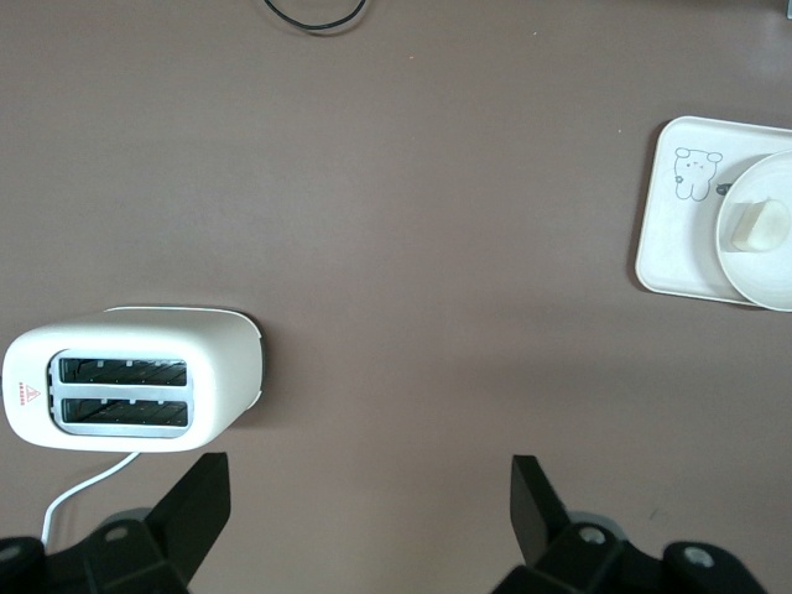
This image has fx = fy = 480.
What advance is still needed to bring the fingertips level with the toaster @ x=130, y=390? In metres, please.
0.337 meters.

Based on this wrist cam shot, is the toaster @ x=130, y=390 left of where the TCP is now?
Yes.

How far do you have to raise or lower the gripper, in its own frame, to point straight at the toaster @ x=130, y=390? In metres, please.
0.061 meters down.

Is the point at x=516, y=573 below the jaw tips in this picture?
Yes.

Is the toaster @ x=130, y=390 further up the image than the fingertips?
Yes.

